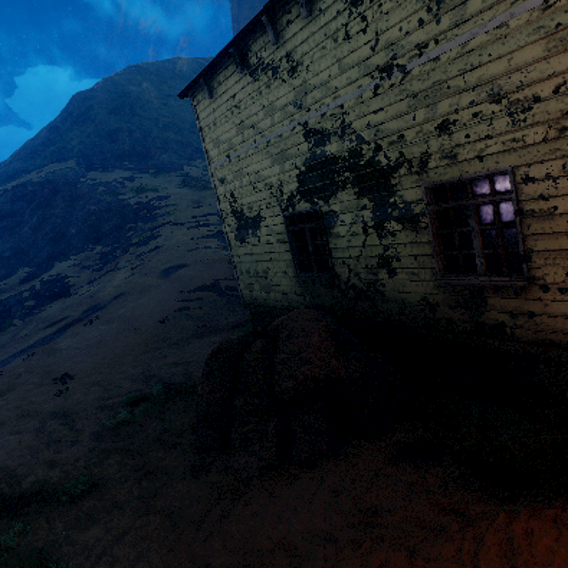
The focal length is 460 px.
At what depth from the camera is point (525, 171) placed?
5.70m

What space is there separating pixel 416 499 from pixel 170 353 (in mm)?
9941

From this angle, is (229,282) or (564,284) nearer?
(564,284)

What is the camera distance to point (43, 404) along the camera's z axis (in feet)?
38.3

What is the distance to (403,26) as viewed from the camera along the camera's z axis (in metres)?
6.50

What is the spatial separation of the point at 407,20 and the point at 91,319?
53.1 ft

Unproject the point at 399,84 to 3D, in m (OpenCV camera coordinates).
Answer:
(1.67, -2.94, 6.82)

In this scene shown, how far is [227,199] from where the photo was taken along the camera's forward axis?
1251 centimetres

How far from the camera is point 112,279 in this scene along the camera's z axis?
23.3 m

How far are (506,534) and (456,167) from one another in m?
4.46

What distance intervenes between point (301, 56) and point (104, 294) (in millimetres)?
16669

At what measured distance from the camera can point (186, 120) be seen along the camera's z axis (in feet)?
163

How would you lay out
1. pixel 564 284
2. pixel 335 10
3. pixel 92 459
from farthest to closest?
1. pixel 92 459
2. pixel 335 10
3. pixel 564 284

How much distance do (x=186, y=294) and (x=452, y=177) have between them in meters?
14.1

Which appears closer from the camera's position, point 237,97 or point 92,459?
point 92,459

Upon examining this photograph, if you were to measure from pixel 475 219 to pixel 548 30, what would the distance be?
232 cm

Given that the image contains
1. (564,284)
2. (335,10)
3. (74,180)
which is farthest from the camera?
(74,180)

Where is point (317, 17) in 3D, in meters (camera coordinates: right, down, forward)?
(0.54, -4.52, 7.82)

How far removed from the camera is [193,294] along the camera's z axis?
62.0ft

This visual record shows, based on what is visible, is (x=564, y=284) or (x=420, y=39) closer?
(x=564, y=284)

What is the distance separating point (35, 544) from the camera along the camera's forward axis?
5.99 meters

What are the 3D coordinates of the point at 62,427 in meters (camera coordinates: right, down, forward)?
(-4.86, 3.13, 9.85)

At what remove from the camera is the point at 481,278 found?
6.60 metres
